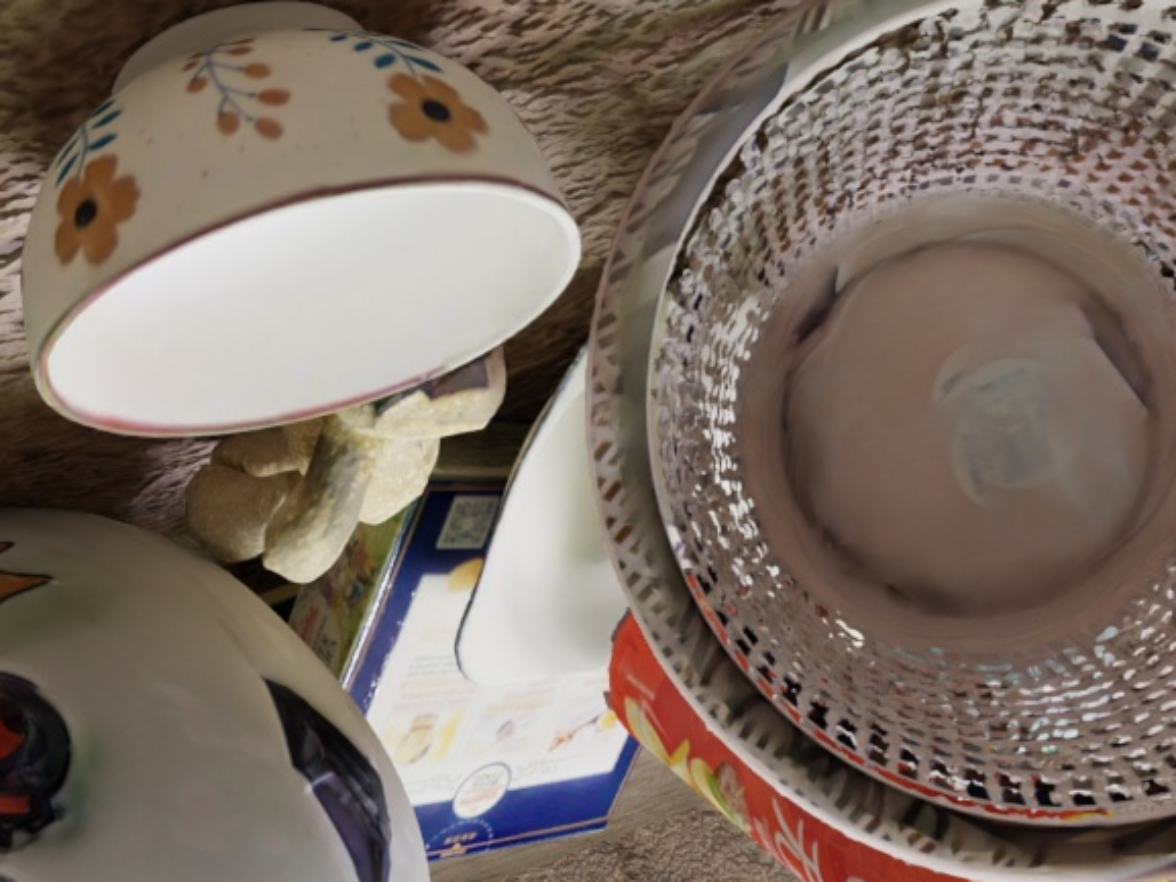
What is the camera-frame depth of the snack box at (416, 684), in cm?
72.2
